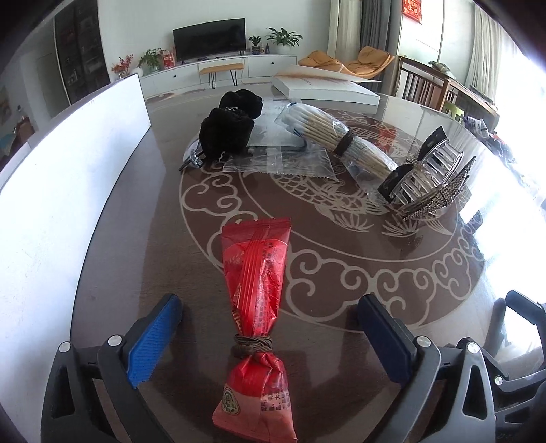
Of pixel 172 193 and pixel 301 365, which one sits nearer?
pixel 301 365

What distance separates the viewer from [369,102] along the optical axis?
33.9cm

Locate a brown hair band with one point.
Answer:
(253, 344)

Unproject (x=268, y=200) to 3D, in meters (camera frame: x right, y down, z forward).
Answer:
(0.001, -0.029, 0.165)

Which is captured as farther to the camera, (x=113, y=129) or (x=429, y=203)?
(x=113, y=129)

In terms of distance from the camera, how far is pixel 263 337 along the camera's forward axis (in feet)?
0.281

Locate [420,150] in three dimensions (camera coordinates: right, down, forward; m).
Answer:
(0.131, -0.074, 0.133)

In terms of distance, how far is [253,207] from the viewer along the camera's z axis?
0.161 meters

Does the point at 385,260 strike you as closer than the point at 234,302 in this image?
No

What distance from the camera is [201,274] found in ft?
0.420

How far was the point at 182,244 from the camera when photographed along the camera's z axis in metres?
0.141

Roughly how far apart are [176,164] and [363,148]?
0.188 m

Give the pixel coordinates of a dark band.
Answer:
(341, 143)

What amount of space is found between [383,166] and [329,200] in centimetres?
6.2

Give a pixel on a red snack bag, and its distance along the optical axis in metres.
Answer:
(256, 306), 0.089 metres

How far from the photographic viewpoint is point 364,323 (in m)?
0.099

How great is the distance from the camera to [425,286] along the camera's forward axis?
0.118 m

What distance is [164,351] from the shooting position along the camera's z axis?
0.098 metres

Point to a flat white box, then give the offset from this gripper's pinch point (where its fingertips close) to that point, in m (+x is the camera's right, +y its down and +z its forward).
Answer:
[324, 87], offset (0.111, -0.325, 0.190)

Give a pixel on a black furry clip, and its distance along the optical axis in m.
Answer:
(228,125), 0.162 m

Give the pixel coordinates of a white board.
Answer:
(68, 190)

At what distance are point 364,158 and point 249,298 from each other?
0.515ft

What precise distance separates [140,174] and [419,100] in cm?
250.4
